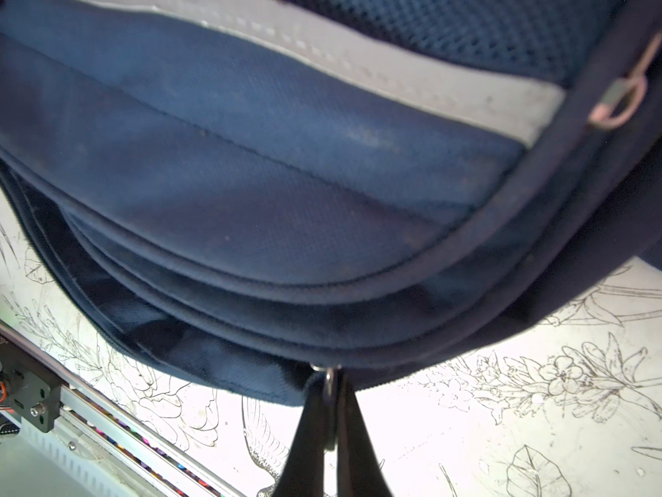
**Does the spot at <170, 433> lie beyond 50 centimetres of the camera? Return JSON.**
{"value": false}

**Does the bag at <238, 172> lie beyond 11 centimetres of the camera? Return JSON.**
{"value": false}

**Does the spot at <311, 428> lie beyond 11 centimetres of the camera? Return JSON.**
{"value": false}

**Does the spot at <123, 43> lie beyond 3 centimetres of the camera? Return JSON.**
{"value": true}

